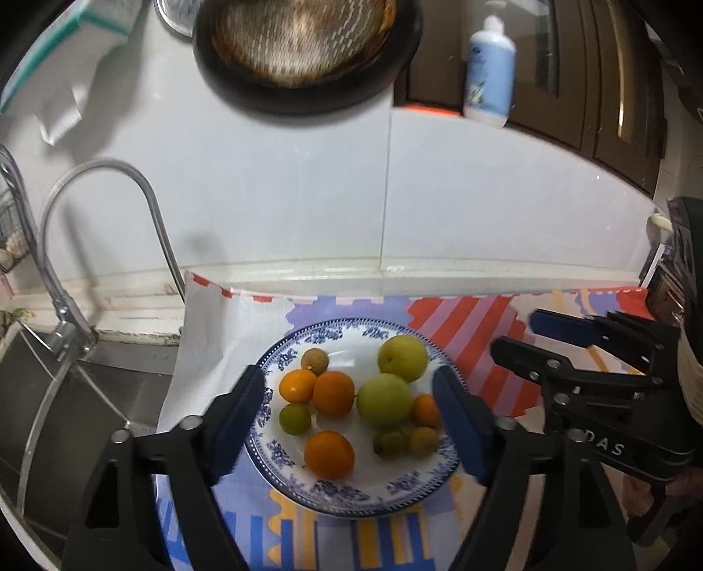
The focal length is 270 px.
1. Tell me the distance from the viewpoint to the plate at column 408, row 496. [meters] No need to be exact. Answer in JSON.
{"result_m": 0.17}
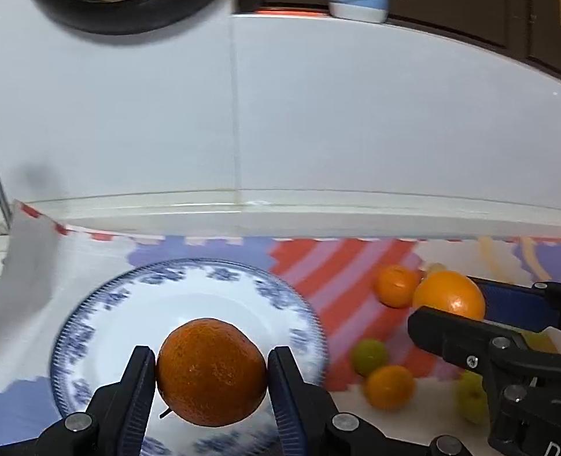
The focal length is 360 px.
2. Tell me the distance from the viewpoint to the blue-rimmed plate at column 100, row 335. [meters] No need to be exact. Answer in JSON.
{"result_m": 0.26}
